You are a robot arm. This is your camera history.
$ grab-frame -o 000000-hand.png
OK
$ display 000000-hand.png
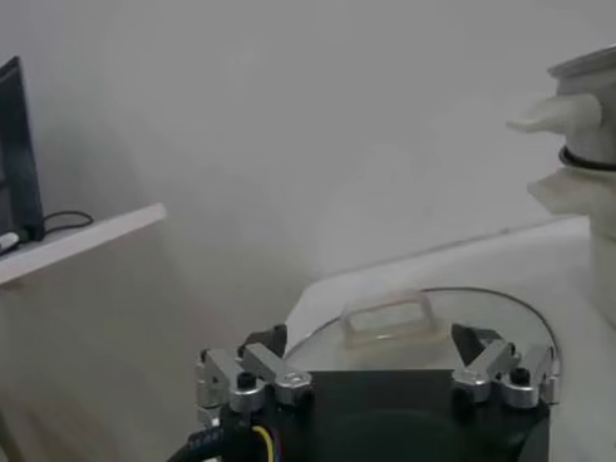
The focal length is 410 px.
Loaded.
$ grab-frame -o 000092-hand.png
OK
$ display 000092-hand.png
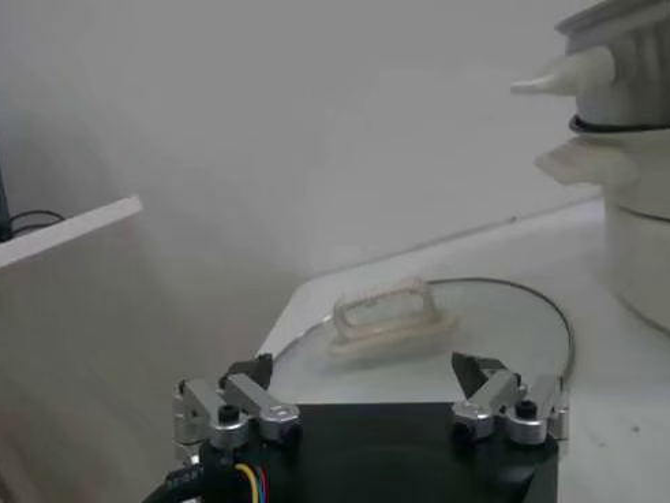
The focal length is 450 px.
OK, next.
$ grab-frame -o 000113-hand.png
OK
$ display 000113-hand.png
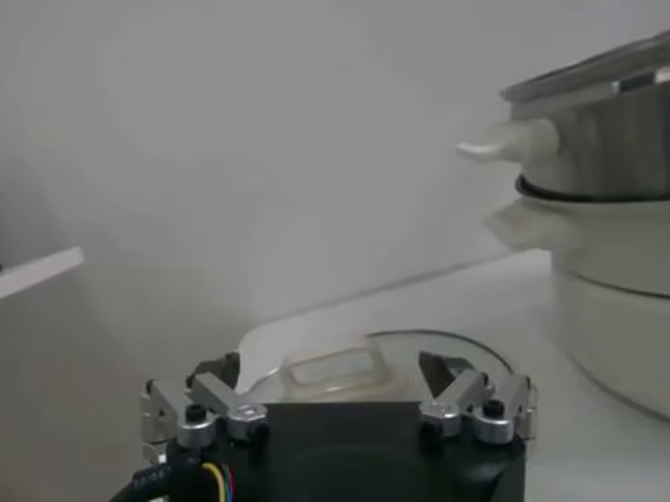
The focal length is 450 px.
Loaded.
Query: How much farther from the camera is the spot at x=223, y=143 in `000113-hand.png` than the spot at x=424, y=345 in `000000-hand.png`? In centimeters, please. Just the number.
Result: 25.4
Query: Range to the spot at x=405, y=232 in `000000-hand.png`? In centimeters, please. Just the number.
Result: 65.9
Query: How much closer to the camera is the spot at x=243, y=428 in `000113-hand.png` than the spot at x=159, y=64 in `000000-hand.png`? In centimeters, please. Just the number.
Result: 54.6
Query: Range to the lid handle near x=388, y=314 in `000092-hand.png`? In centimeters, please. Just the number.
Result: 42.5
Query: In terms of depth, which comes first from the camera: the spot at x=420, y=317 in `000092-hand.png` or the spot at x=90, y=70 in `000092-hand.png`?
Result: spot at x=420, y=317 in `000092-hand.png`
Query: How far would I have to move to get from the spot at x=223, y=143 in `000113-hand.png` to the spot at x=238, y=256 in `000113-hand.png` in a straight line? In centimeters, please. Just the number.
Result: 16.8
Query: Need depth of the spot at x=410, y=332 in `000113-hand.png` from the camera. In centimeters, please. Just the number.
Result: 50.8
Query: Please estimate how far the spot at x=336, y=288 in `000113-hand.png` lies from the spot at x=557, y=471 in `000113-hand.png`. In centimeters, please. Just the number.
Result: 42.8
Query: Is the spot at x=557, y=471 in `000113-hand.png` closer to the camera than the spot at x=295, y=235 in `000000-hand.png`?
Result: Yes.
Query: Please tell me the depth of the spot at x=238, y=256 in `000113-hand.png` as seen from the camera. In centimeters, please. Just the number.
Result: 67.7
